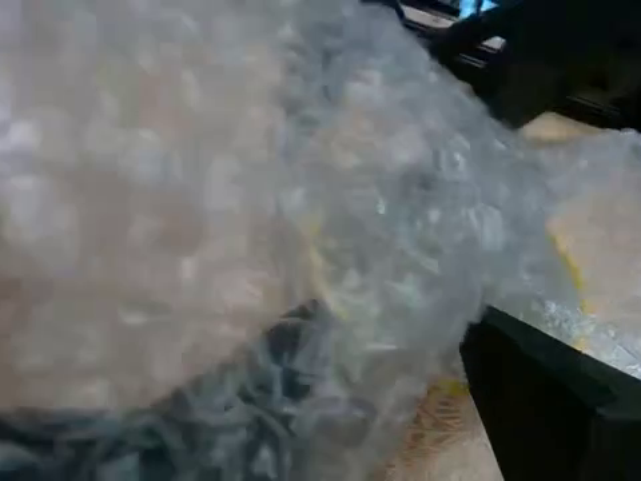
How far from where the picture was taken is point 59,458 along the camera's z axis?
3.6cm

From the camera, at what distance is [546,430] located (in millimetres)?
65

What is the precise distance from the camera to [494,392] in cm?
8.3

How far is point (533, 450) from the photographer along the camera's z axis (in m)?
0.07

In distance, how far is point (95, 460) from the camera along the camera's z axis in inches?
1.42

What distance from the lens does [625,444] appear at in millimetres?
48

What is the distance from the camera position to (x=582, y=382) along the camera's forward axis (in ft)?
0.20

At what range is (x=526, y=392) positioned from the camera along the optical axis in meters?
0.07
